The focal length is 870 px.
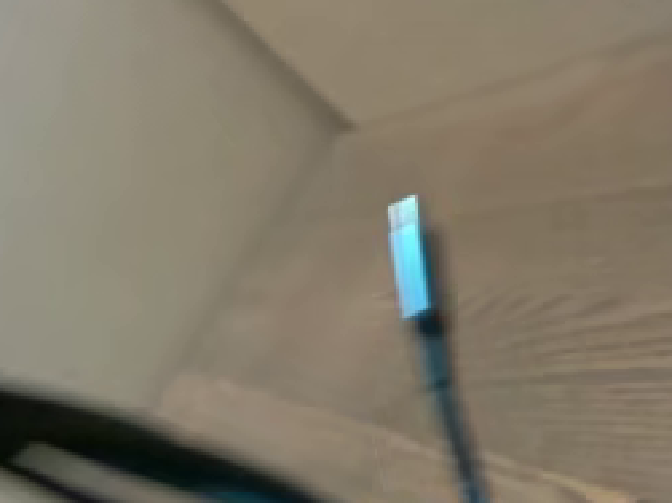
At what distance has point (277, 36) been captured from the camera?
3.490 feet

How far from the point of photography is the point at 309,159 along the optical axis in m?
1.170

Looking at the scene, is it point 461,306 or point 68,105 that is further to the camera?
point 68,105

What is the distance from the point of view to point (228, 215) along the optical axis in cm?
111.8

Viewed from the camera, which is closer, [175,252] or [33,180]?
[33,180]

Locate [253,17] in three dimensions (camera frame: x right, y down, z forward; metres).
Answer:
(-0.099, -0.281, 1.061)

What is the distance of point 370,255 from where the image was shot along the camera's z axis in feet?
2.807

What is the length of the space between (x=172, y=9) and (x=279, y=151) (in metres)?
0.219

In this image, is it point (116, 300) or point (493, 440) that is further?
point (116, 300)

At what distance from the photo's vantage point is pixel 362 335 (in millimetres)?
760

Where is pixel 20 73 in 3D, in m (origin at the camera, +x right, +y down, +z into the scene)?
(-0.357, -0.200, 1.002)

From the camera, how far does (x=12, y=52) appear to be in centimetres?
99.7

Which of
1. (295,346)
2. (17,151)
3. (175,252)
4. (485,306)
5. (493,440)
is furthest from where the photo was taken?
(175,252)

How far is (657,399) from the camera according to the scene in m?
0.458

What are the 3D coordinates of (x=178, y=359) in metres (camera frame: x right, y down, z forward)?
(-0.195, 0.135, 1.079)

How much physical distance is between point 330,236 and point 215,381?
20.3cm

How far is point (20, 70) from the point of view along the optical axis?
1002 mm

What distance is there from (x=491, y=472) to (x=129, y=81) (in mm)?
720

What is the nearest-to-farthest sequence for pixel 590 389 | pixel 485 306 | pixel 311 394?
1. pixel 590 389
2. pixel 485 306
3. pixel 311 394

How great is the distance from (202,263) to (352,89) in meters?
0.285

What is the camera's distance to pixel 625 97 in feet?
2.226

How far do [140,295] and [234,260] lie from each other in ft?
0.423

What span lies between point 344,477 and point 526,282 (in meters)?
0.197
